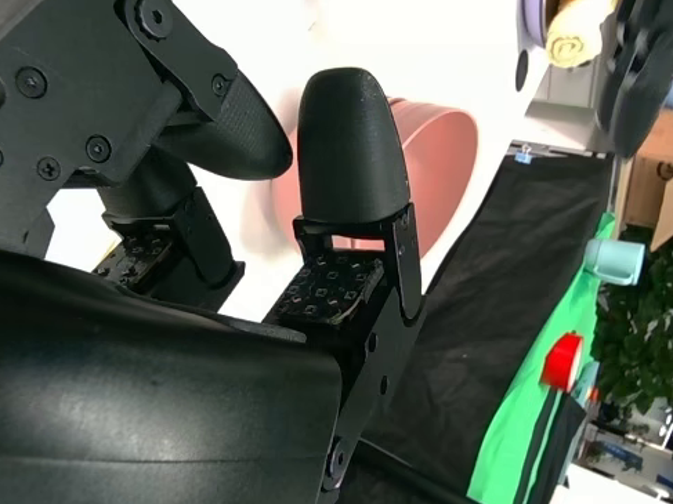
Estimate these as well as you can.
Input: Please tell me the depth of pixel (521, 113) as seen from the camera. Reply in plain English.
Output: Along the camera's viewing axis, pixel (521, 113) is 79 centimeters out.
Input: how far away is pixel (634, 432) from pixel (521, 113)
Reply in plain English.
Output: From pixel (521, 113) to pixel (634, 432) it is 371 centimeters.
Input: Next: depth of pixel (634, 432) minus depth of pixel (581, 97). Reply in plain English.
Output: Relative to pixel (581, 97), pixel (634, 432) is further back by 192 centimeters.
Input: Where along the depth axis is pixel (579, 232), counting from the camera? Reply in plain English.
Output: From the viewpoint of this photo, pixel (579, 232) is 96 centimeters away.
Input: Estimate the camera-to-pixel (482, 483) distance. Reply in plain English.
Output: From the viewpoint of this photo, pixel (482, 483) is 81 centimeters away.
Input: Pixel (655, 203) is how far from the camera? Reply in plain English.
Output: From the viewpoint of this photo, pixel (655, 203) is 183 centimeters away.
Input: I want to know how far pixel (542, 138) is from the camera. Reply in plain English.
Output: The camera is separated from pixel (542, 138) by 185 centimeters.
